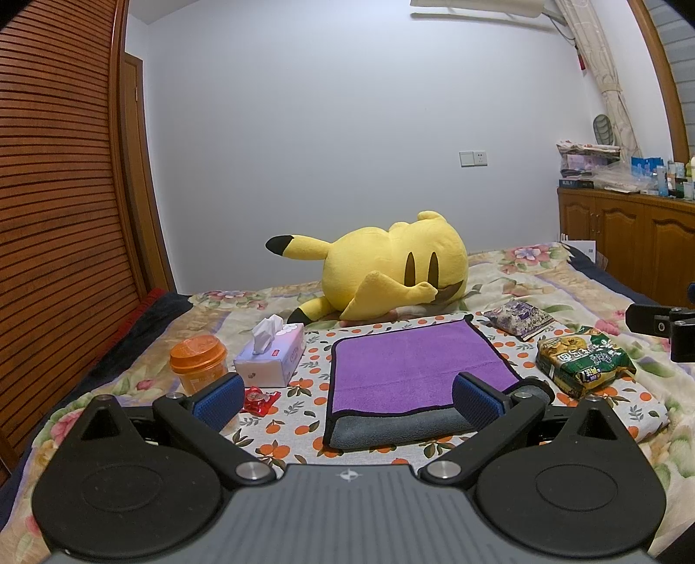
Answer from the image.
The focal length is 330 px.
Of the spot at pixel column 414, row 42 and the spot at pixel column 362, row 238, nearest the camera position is the spot at pixel column 362, row 238.
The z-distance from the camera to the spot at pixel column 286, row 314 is 945 mm.
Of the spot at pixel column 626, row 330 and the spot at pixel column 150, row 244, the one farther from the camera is the spot at pixel column 150, row 244.
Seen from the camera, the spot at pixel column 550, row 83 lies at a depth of 1470 mm.
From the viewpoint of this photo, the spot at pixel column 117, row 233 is 790 mm away.
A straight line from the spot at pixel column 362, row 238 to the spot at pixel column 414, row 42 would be 1587 mm long.
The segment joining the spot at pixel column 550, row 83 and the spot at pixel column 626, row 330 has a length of 1924 mm.
